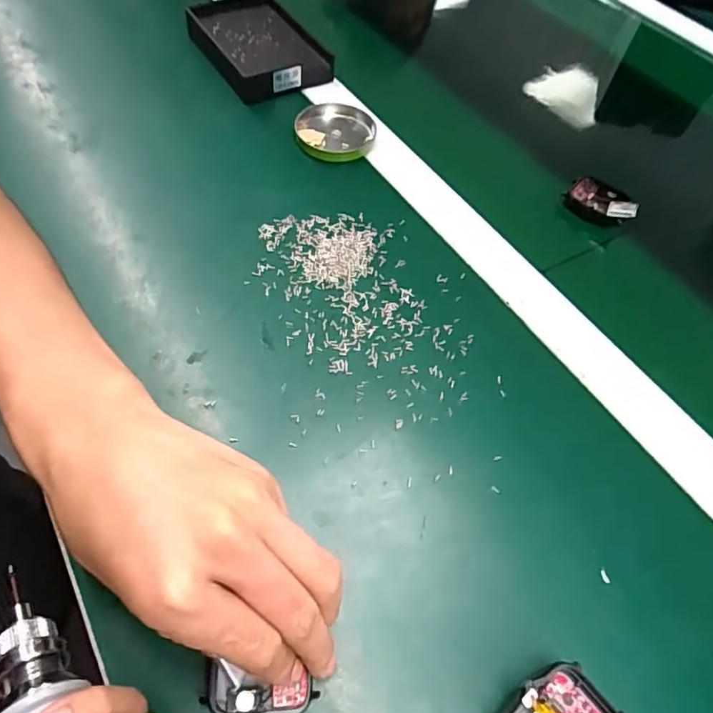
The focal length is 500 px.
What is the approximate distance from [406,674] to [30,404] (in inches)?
7.91

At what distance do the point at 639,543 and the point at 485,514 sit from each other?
0.265 ft

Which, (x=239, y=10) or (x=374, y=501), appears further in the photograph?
(x=239, y=10)

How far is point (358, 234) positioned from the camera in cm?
36.2

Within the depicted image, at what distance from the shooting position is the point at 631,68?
2.253ft

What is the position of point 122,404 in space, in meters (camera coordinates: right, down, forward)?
(-0.099, 0.020, 0.204)

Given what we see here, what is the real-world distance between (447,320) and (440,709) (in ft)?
0.690

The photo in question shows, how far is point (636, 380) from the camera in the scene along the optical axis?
324 mm

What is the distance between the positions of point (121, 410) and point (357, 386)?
137mm

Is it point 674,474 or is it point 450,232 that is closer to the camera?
point 674,474

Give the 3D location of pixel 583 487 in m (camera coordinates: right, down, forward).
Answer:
(0.123, 0.072, 0.283)

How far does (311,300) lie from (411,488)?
0.135 m

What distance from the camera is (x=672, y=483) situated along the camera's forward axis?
0.961ft

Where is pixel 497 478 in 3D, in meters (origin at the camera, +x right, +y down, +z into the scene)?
(0.076, 0.067, 0.278)

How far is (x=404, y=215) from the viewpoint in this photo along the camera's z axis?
0.376m

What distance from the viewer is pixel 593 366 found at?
12.80 inches

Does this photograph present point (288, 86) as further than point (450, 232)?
Yes

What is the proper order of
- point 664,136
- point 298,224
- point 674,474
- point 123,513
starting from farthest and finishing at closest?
point 664,136
point 298,224
point 674,474
point 123,513

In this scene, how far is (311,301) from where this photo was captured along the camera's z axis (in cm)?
32.6

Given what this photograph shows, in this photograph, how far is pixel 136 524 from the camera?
0.162 metres

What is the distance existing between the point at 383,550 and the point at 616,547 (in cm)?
12.1

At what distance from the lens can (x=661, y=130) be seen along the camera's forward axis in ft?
2.522

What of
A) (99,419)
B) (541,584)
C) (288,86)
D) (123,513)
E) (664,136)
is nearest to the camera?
(123,513)
